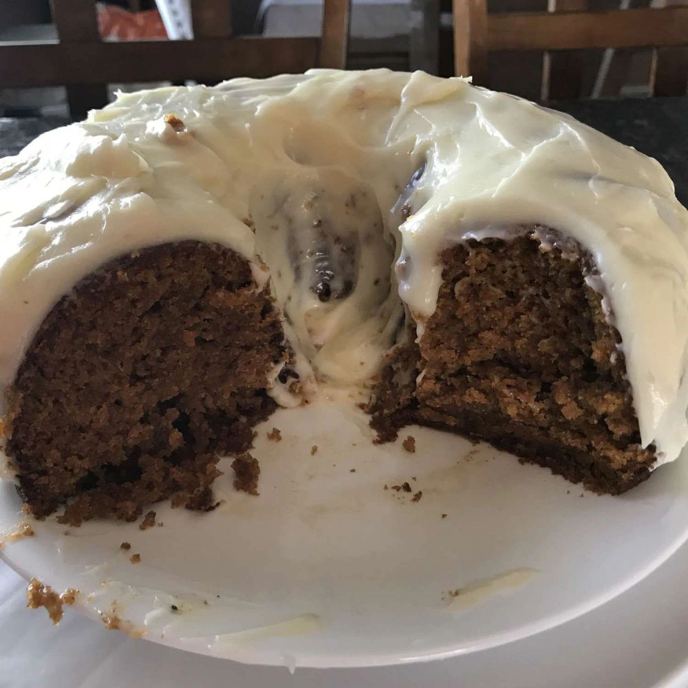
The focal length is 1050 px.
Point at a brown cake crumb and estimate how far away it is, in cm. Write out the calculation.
Pixel: (49, 598)
Edge pixels: (26, 592), (73, 603)
Size in the image = √((73 − 26)² + (603 − 592)²) = 48 px
True size ≈ 1.7 cm
Depth = focal length × true size / size in the image = 1050 × 1.7 / 48 = 37.2 cm
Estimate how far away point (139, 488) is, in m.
0.425
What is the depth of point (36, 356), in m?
0.396
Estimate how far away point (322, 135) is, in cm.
48.2
